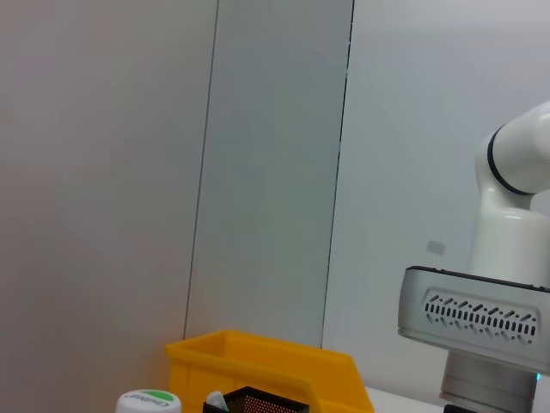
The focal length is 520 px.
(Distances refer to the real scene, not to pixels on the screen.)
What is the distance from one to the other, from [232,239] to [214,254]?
44mm

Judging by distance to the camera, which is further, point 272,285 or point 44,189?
point 272,285

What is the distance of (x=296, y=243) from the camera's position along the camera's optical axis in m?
0.917

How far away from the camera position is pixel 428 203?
37.55 inches

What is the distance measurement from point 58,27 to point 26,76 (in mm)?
59

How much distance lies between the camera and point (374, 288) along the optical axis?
99.1 centimetres

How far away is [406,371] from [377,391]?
0.221ft

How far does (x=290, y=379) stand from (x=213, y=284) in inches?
8.70

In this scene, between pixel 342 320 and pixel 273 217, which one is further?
pixel 342 320

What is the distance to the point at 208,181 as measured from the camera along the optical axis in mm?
697

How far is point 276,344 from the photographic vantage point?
692 mm

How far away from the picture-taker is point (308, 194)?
0.940 metres

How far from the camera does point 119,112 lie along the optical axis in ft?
1.848

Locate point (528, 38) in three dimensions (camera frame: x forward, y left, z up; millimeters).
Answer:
(893, -437, 288)

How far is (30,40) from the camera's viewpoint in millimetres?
472

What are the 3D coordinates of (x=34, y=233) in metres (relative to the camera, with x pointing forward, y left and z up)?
(0.492, 0.218, -0.023)

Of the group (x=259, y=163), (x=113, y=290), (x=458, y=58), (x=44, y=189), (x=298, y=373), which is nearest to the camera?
(x=44, y=189)

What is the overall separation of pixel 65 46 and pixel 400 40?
0.679m

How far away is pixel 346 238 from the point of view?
1.020 metres

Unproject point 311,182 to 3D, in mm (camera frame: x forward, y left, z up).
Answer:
(946, -77, 47)

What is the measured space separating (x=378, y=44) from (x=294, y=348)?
2.045 ft

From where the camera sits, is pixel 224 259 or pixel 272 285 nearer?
pixel 224 259

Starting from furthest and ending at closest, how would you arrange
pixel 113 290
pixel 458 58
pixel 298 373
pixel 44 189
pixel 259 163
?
pixel 458 58, pixel 259 163, pixel 298 373, pixel 113 290, pixel 44 189
